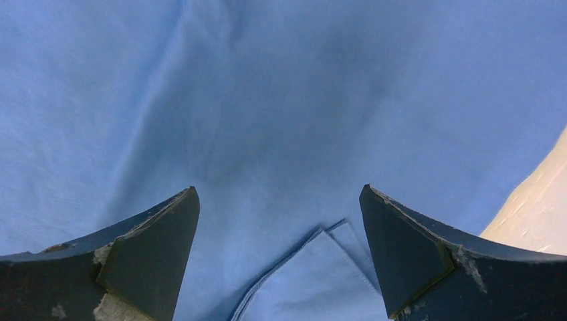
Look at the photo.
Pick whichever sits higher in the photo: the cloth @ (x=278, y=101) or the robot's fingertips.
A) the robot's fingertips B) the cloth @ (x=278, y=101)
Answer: B
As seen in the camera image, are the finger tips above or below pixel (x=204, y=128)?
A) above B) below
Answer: B
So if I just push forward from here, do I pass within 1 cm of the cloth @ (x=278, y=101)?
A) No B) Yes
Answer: A
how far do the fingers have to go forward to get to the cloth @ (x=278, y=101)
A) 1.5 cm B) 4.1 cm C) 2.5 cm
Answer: B
